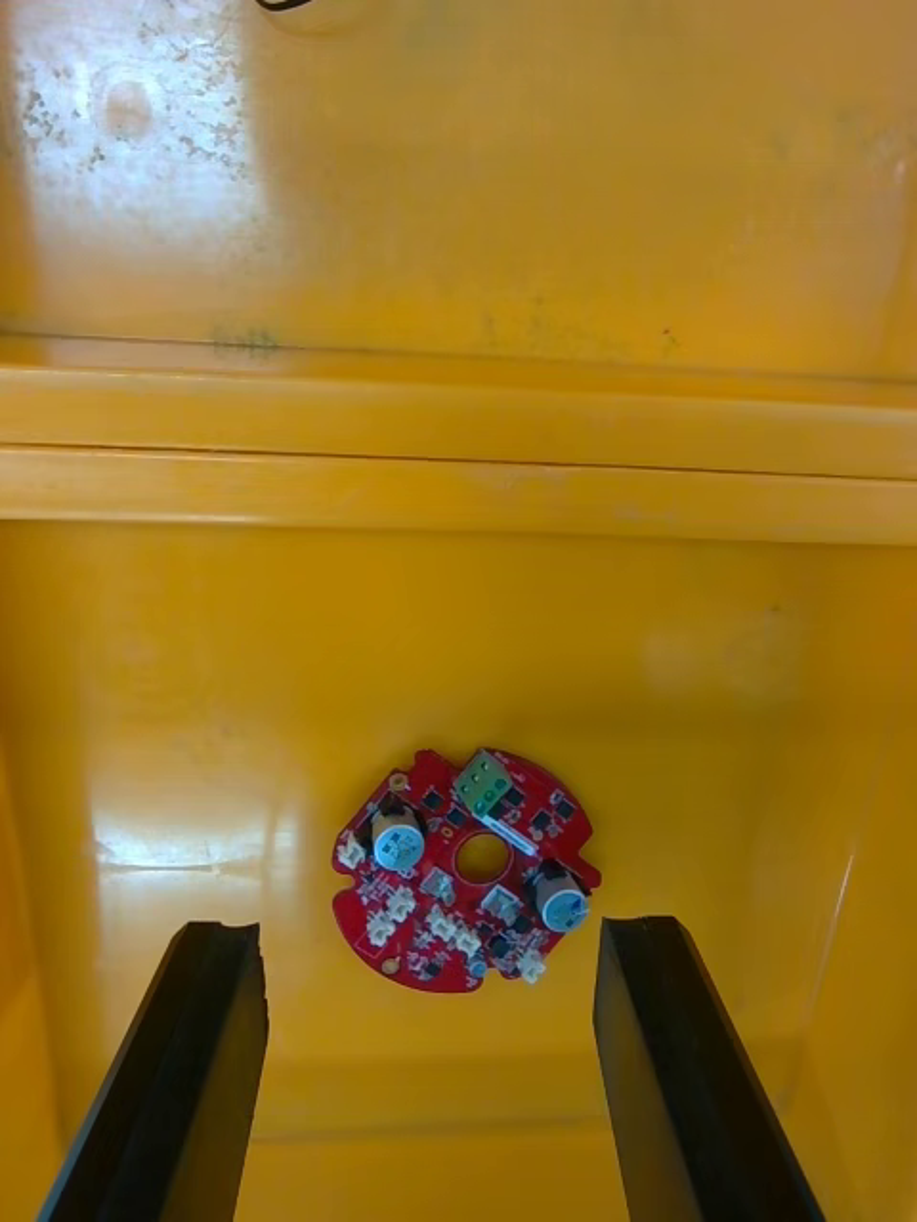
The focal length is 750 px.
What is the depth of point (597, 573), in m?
0.235
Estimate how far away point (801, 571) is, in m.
0.241
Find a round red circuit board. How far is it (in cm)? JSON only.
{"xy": [463, 871], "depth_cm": 25.9}
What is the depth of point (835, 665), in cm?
25.4
